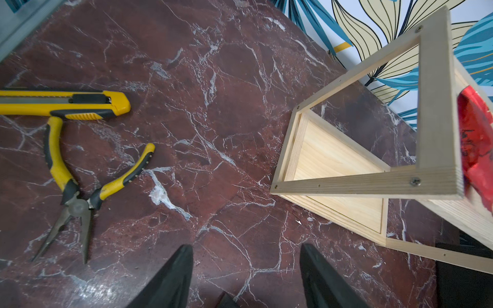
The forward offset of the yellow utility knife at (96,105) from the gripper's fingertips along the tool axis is 6 in.
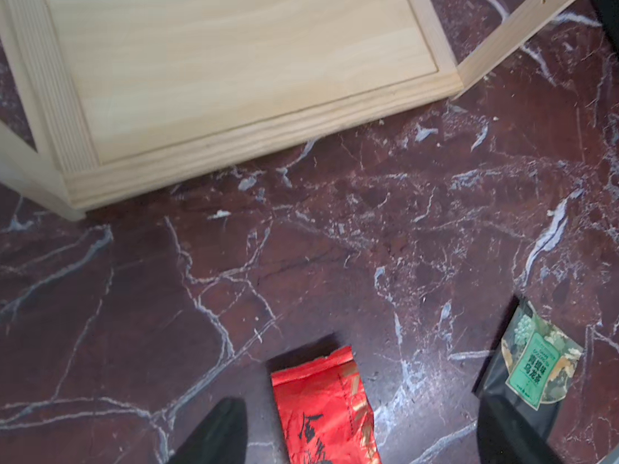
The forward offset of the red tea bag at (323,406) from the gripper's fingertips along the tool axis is 4 in.
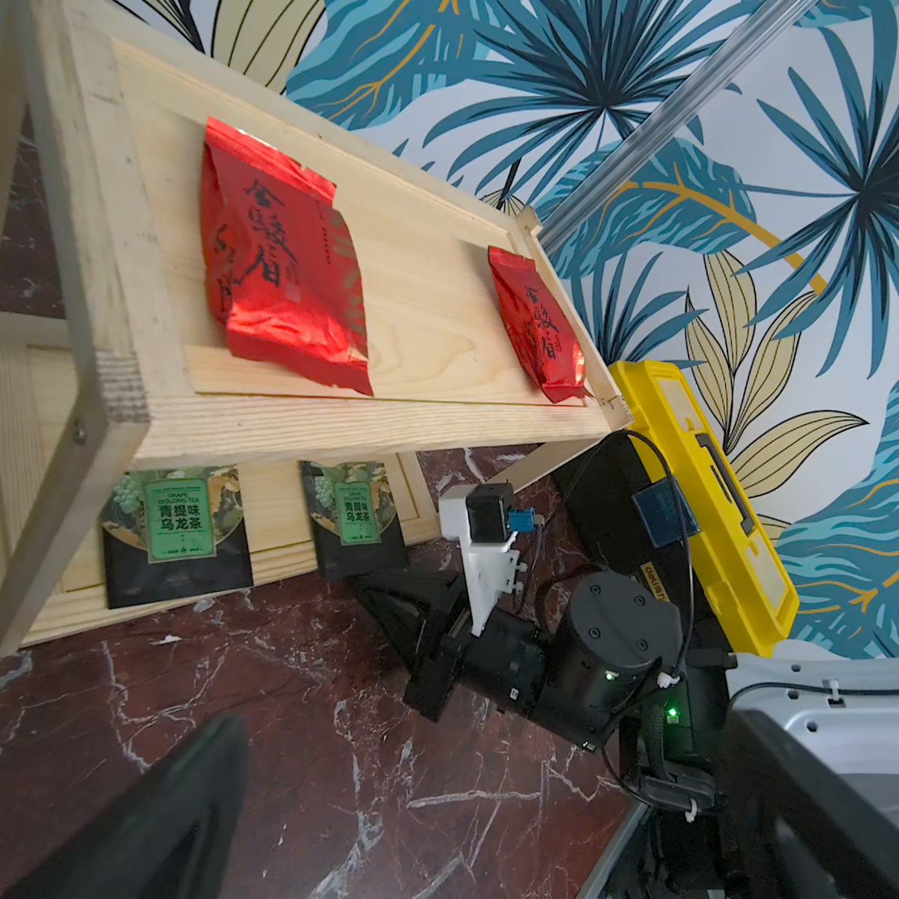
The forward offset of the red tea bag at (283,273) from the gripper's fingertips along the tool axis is 5 in.
